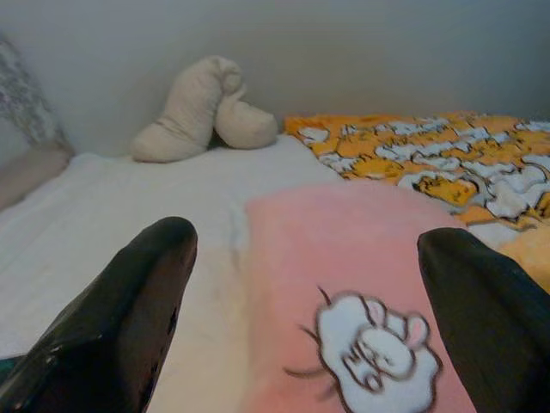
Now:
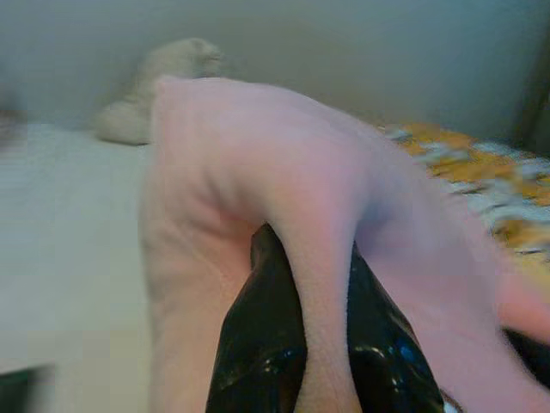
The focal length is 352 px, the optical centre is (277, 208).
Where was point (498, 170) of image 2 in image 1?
[546, 147]
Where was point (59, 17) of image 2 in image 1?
[98, 58]
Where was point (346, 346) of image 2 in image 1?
out of view
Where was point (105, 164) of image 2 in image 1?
[137, 181]
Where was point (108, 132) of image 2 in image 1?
[142, 153]
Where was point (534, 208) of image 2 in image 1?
out of view
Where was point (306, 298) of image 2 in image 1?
out of view
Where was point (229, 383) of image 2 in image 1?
on the gripper
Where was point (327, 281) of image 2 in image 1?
out of view
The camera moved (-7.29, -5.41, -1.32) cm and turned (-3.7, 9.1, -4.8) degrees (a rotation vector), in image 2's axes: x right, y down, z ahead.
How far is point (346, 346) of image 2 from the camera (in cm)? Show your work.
Same point in image 1: out of view, so can't triangulate
Depth: about 5.9 cm
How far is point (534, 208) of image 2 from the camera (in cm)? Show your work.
Same point in image 1: out of view, so can't triangulate
Depth: about 75.8 cm
